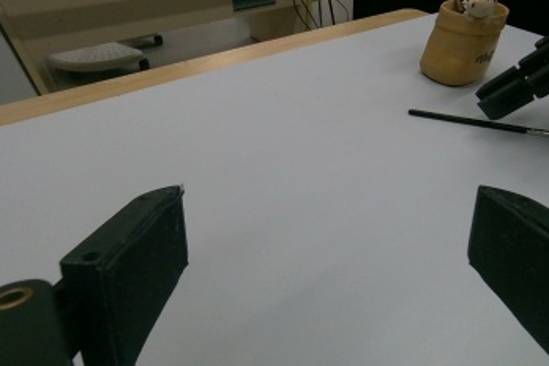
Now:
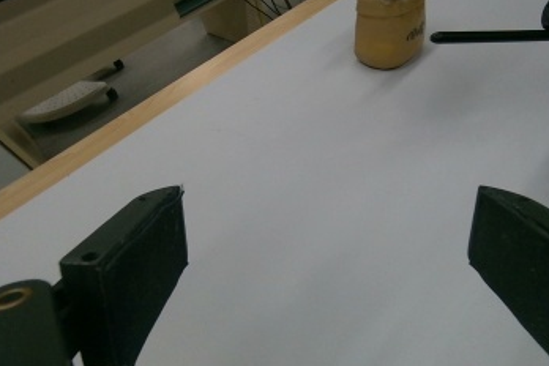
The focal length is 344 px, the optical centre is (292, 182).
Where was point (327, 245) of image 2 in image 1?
[373, 214]
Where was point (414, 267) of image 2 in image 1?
[459, 252]
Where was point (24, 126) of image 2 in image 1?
[50, 70]
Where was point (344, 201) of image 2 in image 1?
[394, 181]
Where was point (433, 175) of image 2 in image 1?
[484, 181]
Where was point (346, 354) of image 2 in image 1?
[382, 312]
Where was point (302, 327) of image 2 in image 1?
[339, 278]
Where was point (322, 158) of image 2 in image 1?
[376, 141]
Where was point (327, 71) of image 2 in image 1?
[388, 73]
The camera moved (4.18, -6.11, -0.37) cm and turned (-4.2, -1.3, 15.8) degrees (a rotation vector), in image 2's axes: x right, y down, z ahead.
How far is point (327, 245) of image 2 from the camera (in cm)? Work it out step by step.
Same point in image 1: (373, 214)
Lens distortion: small
Corrected for the turn = (373, 214) rotated by (4.2, 1.3, -15.8) degrees = (383, 165)
Shift in y = 165 - 245 = -80 px
Pixels from centre = 165 - 182 = -17 px
Depth = (focal length × move down - pixels from centre × move ahead) / shift = (344 × (-6.11) - (-17) × (-0.37)) / (-80) = (-2101.84 - 6.29) / (-80) = -2108.13 / (-80) = 26.4 cm
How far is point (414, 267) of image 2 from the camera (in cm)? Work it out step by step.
Same point in image 1: (459, 252)
Lens distortion: small
Corrected for the turn = (459, 252) rotated by (4.2, 1.3, -15.8) degrees = (477, 178)
Shift in y = 178 - 267 = -89 px
Pixels from centre = 178 - 182 = -4 px
Depth = (focal length × move down - pixels from centre × move ahead) / shift = (344 × (-6.11) - (-4) × (-0.37)) / (-89) = (-2101.84 - 1.48) / (-89) = -2103.32 / (-89) = 23.6 cm
